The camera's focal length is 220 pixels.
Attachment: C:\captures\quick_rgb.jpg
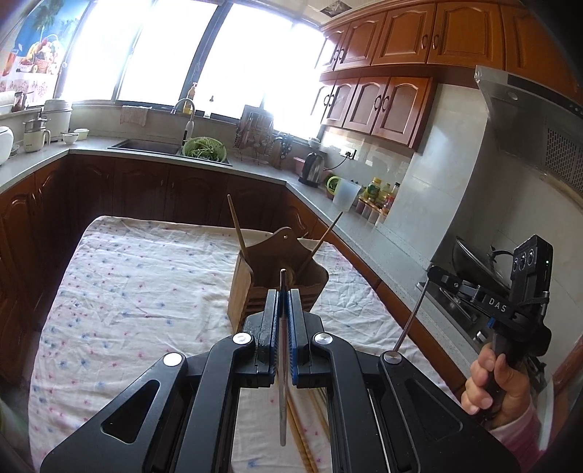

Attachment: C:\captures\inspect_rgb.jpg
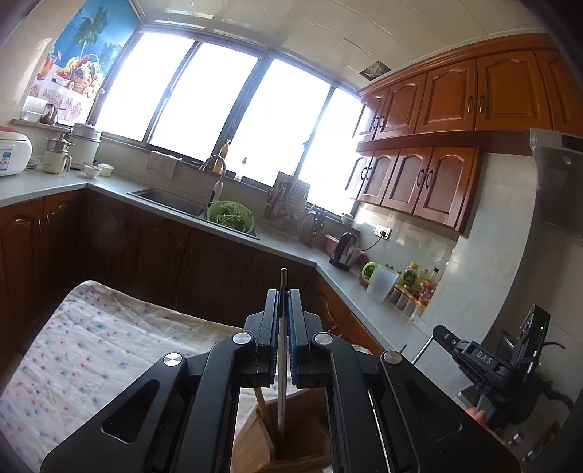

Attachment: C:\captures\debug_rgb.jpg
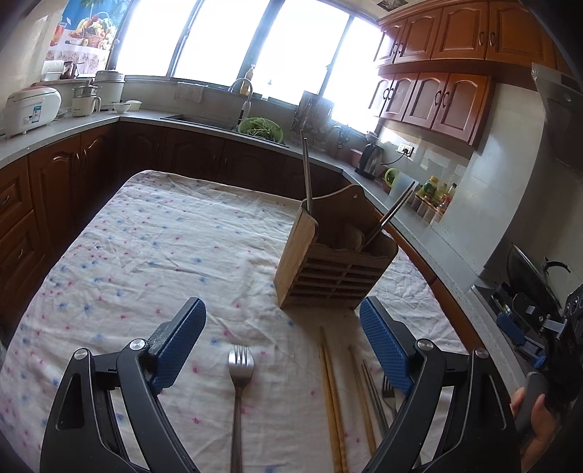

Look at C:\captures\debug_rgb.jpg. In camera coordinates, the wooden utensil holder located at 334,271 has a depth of 29.2 centimeters.
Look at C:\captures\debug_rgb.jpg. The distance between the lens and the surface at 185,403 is 15.9 centimeters.
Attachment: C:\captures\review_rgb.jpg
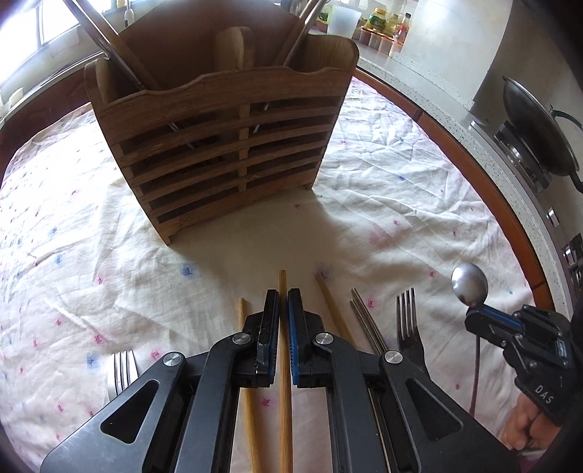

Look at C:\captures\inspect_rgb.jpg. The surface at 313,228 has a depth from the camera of 161.9 centimeters.
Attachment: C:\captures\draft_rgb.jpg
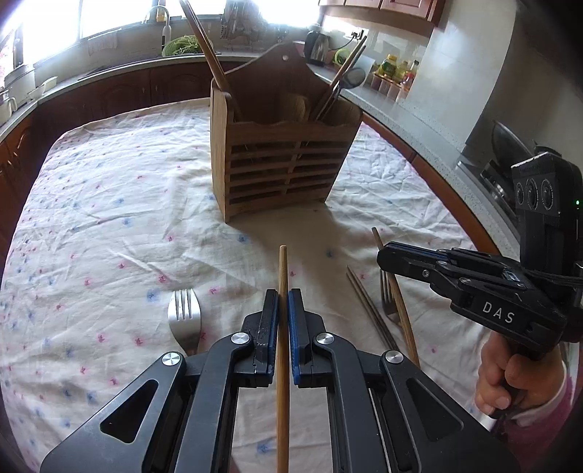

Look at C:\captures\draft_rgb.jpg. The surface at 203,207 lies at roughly 24.9 centimeters from the camera.
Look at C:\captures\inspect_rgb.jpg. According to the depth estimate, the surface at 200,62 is 143.3 centimeters from the camera.
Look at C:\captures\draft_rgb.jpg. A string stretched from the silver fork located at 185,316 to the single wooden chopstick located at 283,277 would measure 9.3 centimeters.
